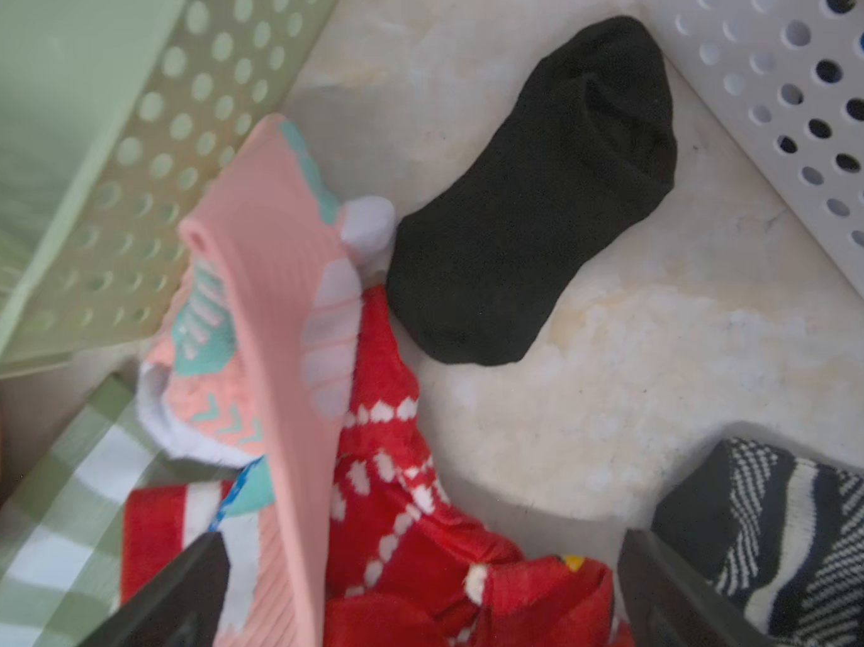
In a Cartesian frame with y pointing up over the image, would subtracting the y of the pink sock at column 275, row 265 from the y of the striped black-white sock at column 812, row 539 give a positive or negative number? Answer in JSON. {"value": "negative"}
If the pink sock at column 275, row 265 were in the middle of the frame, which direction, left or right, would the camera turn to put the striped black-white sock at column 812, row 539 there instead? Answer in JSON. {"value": "right"}
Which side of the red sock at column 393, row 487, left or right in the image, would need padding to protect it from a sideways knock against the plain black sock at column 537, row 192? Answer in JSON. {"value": "right"}
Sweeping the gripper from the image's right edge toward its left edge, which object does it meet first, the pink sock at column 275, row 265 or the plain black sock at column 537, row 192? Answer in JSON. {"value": "the plain black sock"}
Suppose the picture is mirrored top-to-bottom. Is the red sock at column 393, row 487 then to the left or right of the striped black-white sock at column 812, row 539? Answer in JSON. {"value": "left"}
